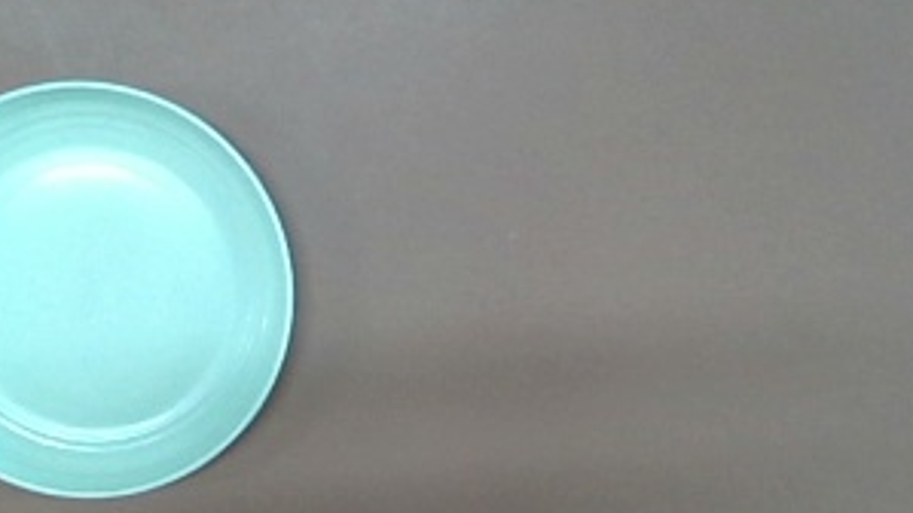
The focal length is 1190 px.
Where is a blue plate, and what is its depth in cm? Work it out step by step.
Location: (87, 267)
Endpoints: (83, 83), (83, 496)
Span in pixels = 496 − 83 = 413 px
True span ≈ 19.7 cm
Depth = focal length × true span ÷ span in pixels = 1190 × 19.7 ÷ 413 = 56.8 cm
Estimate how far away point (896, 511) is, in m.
0.585
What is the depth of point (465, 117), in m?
0.564
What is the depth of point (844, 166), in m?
0.562
